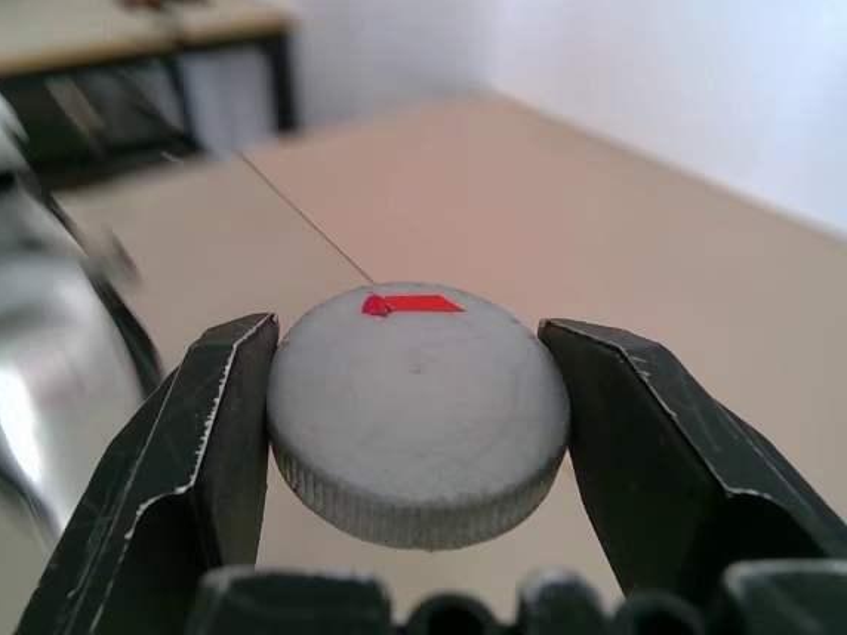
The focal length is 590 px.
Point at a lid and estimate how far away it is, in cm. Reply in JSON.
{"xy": [418, 407], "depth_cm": 8.4}
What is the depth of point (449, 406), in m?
0.084
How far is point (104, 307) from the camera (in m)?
0.173
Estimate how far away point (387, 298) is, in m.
0.107
